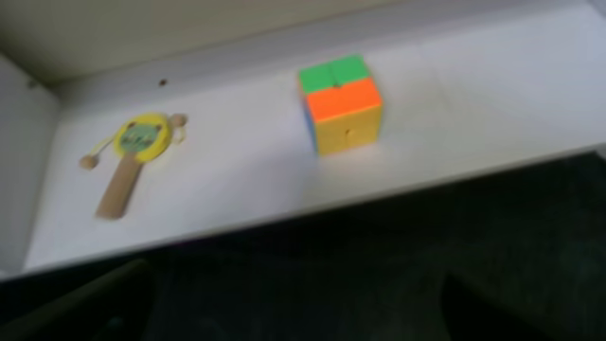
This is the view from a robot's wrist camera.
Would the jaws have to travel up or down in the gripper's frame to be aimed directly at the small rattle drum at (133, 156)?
down
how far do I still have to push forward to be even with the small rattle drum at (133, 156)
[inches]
6.6 inches
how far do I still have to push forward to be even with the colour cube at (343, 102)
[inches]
5.7 inches
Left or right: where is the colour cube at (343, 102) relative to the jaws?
right
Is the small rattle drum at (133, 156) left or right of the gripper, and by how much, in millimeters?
left 149 millimeters
